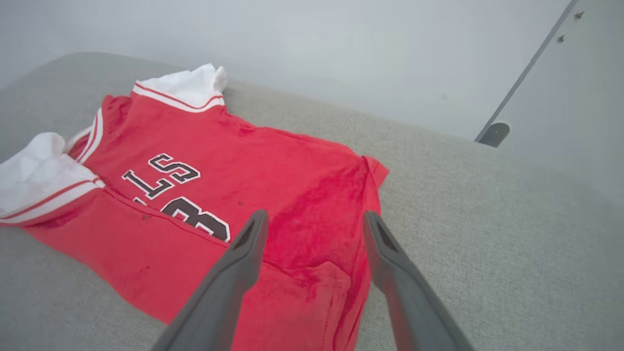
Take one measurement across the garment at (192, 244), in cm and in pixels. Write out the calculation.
Actual size ~ 23.0 cm
Edge pixels: (151, 315), (263, 127)
Size in the image = sqrt((263 - 151)**2 + (315 - 127)**2) = 219 px
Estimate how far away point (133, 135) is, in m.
0.309
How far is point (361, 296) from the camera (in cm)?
19.7
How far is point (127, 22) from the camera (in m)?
0.636
